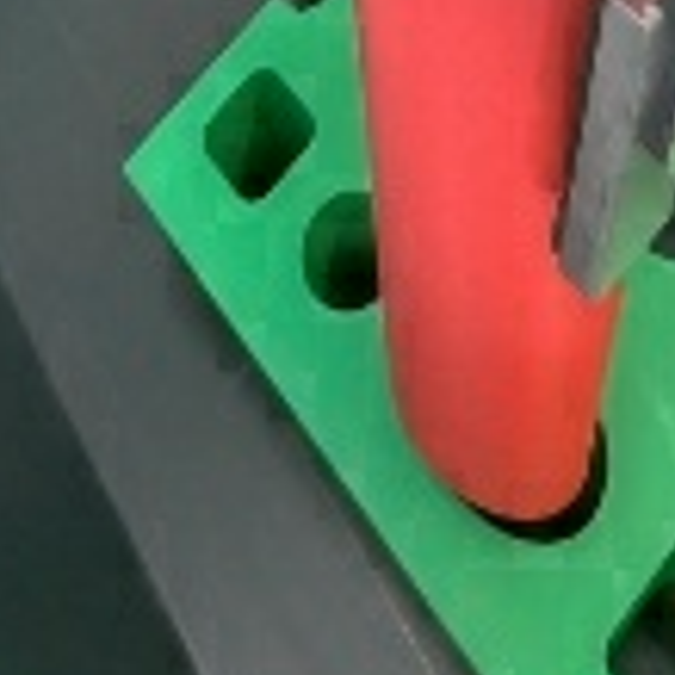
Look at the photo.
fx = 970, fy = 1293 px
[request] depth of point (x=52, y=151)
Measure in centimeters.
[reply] 34.6 cm.
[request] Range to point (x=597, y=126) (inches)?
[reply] 5.0 in, roughly.
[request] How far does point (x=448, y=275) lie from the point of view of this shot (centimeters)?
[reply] 17.0 cm or so.
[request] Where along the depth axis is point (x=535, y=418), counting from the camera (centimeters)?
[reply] It's roughly 19.6 cm from the lens.
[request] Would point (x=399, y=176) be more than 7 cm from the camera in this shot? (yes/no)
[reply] Yes.
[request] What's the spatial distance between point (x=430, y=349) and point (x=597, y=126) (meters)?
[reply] 0.071 m or so.
